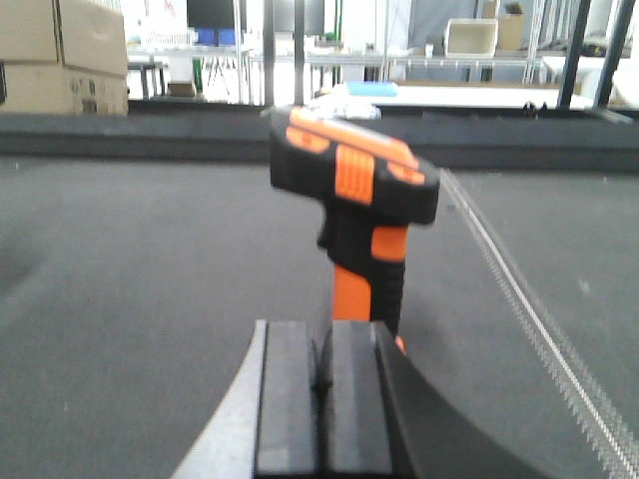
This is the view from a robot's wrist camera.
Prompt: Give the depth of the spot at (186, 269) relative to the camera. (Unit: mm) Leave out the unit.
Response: 510

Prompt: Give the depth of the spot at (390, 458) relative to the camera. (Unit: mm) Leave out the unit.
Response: 73

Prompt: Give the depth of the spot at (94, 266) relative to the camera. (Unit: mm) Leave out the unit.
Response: 515

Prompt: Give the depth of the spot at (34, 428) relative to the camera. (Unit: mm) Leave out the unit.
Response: 308

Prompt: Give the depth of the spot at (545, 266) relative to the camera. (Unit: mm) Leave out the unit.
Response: 527

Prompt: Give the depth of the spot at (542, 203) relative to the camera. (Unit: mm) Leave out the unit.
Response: 716

